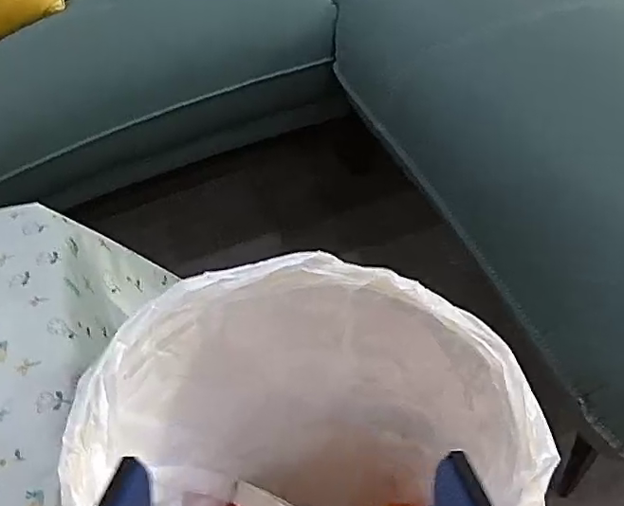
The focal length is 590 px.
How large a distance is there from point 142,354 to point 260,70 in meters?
0.656

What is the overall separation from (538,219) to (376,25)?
0.436 metres

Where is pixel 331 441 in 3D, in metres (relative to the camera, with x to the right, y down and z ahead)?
(0.016, 0.149, 0.451)

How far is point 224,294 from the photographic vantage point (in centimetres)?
35.1

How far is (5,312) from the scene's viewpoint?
1.356 ft

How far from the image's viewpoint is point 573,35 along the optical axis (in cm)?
66.3

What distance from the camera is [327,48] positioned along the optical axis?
90.1 centimetres

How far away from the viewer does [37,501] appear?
0.295m

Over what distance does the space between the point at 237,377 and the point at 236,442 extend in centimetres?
6.7

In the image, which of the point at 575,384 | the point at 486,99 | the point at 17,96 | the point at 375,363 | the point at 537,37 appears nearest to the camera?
the point at 375,363

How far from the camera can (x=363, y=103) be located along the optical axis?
81.1 cm

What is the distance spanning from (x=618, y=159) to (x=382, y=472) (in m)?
0.361

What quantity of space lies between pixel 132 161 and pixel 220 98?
0.179 metres

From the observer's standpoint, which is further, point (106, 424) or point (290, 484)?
point (290, 484)

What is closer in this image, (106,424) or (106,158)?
(106,424)

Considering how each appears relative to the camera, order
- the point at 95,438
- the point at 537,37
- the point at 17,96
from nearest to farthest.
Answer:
the point at 95,438
the point at 537,37
the point at 17,96

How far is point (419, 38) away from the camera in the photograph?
733mm

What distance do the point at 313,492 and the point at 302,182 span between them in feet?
2.617

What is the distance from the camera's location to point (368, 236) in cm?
106.0

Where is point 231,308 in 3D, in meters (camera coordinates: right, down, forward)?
(-0.049, 0.034, 0.358)

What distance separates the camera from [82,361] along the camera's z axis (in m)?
0.388

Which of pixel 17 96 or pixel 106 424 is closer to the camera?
pixel 106 424

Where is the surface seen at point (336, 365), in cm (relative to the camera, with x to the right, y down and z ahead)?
(1.7, 7.8, 40.5)
